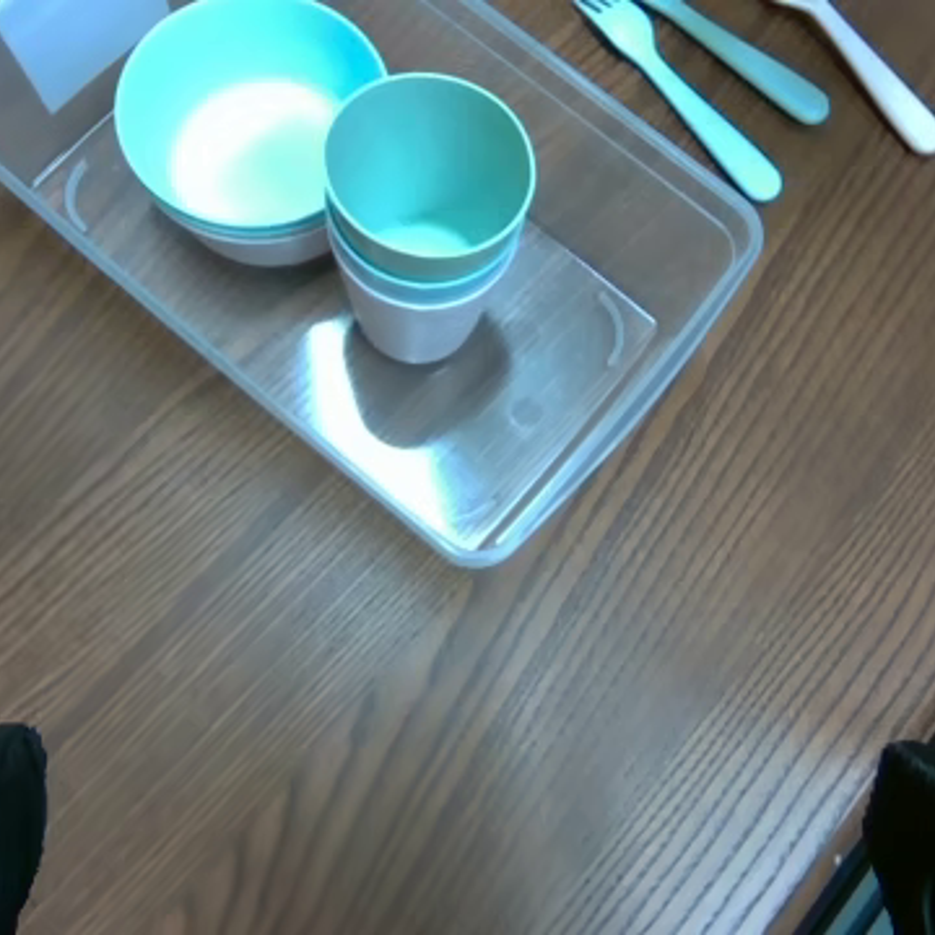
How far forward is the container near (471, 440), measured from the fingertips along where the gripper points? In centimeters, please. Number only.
29.9
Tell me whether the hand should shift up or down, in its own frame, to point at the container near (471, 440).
down
